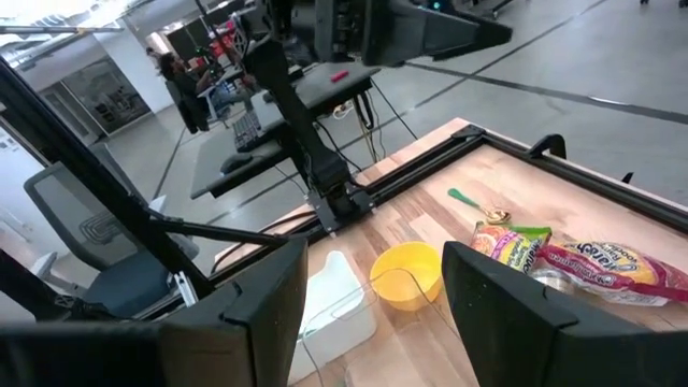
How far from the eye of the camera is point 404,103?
3.485 metres

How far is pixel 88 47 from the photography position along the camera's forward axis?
16.144 ft

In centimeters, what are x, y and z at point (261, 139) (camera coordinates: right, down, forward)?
(-30.2, -20.4, 128.0)

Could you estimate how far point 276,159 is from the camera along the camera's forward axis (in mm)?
1233

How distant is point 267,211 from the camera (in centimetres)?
275.9

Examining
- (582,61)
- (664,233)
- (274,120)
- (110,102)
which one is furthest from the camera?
(110,102)

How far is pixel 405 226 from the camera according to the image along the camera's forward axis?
2.341 ft

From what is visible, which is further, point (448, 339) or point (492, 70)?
point (492, 70)

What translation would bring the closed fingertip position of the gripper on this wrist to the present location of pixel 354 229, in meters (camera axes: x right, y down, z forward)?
(0.012, 0.058, 0.668)

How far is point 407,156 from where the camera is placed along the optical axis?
92.3 cm

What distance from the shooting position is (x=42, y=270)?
1588 mm

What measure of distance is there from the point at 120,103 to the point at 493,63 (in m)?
5.328

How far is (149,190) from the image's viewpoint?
13.036ft

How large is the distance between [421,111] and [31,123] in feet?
9.786

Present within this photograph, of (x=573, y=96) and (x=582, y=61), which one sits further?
(x=582, y=61)

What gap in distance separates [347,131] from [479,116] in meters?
1.179

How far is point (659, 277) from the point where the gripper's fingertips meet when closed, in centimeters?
43.7

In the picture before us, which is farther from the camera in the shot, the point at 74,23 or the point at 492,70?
the point at 74,23

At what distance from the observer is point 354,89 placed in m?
1.224

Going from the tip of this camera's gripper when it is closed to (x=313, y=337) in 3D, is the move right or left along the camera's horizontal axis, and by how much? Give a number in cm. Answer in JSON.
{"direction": "left", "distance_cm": 5.4}

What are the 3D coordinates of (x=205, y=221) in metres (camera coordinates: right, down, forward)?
(-1.218, 0.239, 3.069)

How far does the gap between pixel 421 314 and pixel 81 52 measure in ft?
20.416

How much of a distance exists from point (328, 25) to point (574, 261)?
420 millimetres

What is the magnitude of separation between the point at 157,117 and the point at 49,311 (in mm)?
5875

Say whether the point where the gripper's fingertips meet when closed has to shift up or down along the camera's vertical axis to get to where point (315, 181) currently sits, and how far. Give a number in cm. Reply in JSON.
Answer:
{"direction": "up", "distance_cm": 4.7}

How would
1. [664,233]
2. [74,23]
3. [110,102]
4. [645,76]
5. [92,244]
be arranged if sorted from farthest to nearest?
[110,102]
[74,23]
[645,76]
[92,244]
[664,233]

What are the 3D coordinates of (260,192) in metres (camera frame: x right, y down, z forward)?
(-0.736, -0.017, 3.085)
